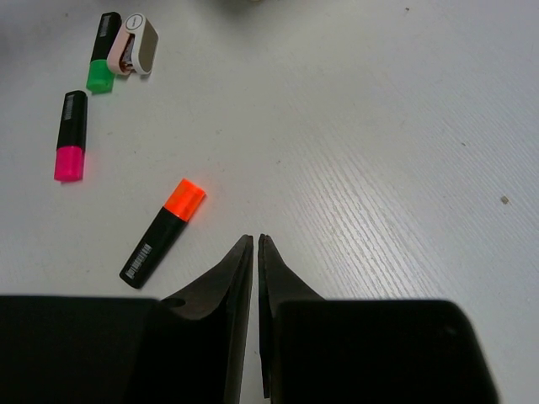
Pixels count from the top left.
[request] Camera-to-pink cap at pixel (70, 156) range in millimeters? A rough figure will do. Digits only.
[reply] 334
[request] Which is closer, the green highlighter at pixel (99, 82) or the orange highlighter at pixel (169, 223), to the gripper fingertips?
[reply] orange highlighter
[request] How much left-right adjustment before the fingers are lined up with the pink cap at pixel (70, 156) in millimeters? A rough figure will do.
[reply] left 199
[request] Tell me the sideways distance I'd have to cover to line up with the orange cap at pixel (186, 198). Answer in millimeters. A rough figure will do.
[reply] left 69
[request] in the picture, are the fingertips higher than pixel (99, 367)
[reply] yes
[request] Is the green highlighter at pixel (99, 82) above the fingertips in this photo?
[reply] yes
